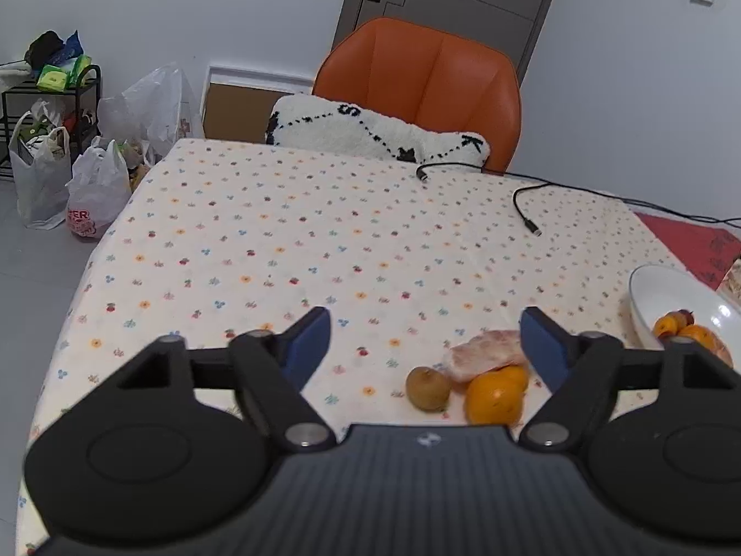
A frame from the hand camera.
the kiwi width: 2.8 centimeters
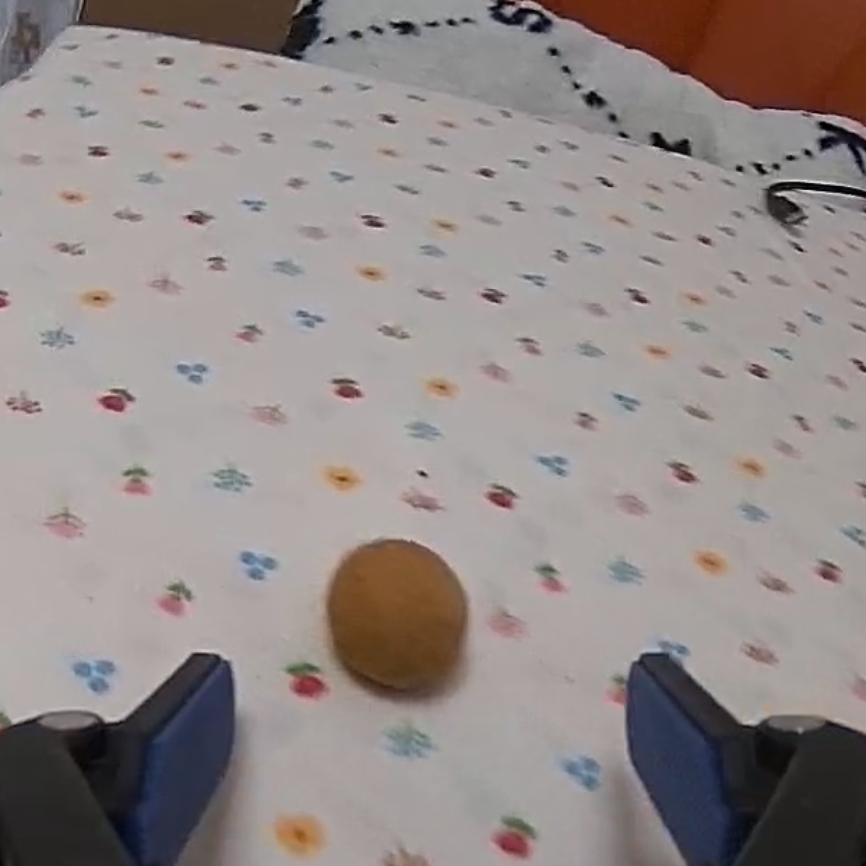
the brown fruit width: 2.5 centimeters
